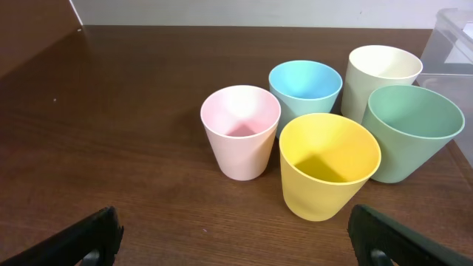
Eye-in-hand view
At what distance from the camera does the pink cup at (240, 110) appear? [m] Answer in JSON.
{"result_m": 0.268}
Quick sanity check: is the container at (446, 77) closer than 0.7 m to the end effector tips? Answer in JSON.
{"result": true}
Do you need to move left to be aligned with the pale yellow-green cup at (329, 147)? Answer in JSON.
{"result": false}
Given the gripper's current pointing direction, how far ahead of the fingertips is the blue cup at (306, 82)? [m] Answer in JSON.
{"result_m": 0.221}
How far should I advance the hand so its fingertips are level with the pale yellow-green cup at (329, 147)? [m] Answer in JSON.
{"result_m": 0.132}
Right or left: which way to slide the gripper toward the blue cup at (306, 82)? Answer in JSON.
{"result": "right"}
